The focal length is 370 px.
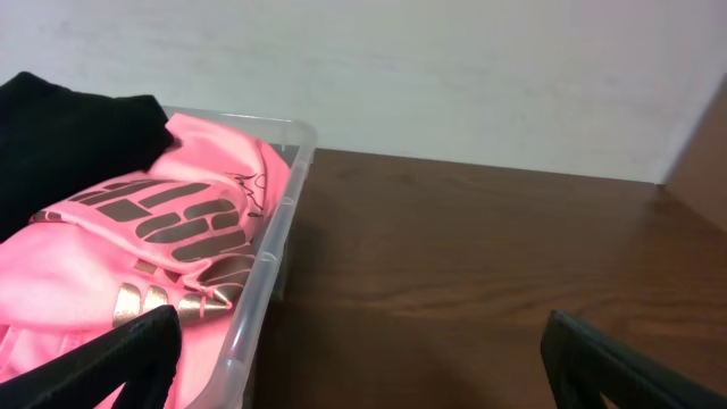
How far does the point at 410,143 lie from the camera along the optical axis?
2.014 feet

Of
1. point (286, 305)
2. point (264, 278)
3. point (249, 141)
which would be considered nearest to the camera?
point (264, 278)

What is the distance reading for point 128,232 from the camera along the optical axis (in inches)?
6.49

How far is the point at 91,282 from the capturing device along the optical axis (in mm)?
149

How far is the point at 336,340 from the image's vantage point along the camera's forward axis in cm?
29.8

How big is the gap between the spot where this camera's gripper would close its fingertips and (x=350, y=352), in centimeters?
21.2

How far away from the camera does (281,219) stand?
0.199 metres

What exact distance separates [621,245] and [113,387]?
0.550m

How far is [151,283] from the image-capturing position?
152 millimetres

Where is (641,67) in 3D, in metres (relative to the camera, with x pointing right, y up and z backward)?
(0.432, 0.208, -0.560)

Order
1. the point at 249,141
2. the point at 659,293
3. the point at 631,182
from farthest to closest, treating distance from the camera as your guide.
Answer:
the point at 631,182, the point at 659,293, the point at 249,141

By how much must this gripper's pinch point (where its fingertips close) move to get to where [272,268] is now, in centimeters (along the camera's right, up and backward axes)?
(-4.0, 0.5, -7.2)

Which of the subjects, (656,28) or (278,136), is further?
(656,28)

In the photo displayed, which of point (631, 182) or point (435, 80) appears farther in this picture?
point (631, 182)

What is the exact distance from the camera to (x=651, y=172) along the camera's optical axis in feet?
2.128

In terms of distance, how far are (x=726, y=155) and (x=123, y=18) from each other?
904 millimetres

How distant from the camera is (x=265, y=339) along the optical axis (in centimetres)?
29.2

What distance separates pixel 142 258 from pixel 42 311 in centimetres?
3.9

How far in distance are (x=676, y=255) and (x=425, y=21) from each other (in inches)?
17.73

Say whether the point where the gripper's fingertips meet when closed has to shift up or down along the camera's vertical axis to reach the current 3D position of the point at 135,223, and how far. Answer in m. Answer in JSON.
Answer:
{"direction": "up", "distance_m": 0.025}

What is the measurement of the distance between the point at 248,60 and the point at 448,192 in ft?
1.147

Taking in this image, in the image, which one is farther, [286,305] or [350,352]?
[286,305]

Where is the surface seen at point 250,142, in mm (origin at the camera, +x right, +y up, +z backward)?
(-82, 45, -274)

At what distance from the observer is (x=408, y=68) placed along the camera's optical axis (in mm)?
552

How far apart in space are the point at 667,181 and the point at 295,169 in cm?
70.9

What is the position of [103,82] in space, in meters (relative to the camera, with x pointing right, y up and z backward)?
(-0.386, 0.182, -0.550)

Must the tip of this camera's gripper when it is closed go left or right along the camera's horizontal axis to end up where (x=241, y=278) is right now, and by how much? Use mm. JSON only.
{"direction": "left", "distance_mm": 52}
